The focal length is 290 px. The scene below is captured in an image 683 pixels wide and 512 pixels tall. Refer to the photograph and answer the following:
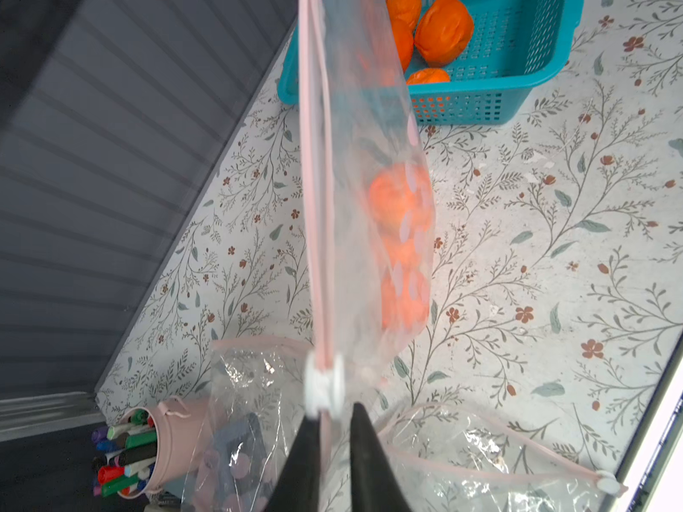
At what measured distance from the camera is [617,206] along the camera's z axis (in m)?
0.32

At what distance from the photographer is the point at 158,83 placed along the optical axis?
0.49 metres

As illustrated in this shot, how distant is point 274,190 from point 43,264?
1.294 ft

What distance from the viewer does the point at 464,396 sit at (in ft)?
1.08

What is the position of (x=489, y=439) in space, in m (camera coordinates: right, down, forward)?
(0.157, 0.183, 0.312)

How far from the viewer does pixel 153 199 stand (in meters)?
0.56

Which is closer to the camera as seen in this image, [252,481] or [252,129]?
[252,481]

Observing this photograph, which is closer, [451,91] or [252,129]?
[451,91]

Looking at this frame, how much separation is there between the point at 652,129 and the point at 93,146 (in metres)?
0.75

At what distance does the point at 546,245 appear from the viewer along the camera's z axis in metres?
0.34

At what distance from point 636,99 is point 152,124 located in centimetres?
70.3

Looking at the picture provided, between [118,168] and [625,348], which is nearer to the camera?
[625,348]

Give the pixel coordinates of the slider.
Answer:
(325, 385)

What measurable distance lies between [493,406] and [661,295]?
0.19m

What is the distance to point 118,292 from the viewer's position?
57.3 centimetres

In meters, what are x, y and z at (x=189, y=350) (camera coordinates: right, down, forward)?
(-0.274, 0.158, 0.508)

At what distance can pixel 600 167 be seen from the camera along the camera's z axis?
1.097 ft

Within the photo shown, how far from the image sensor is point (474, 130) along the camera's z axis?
403 mm
